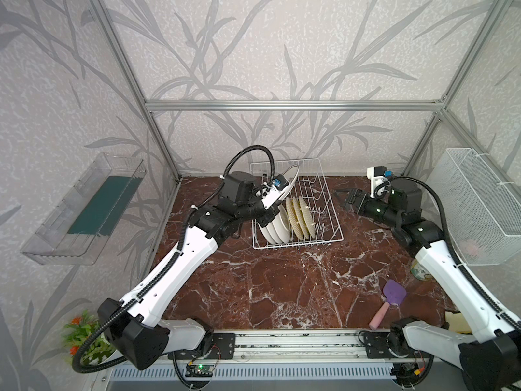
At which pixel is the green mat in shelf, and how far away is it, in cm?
(116, 195), 66.8 cm
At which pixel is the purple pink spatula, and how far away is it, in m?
(393, 293), 0.838 m
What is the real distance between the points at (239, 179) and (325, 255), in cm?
57.6
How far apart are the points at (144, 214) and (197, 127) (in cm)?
43.2
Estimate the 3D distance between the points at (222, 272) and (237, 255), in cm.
8.6
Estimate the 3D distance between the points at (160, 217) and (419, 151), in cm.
125.7
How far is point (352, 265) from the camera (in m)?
0.929
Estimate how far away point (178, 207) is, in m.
1.118
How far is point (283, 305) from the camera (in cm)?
83.6
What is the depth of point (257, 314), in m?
0.817
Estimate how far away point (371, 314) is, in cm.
81.6
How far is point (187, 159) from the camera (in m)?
1.195
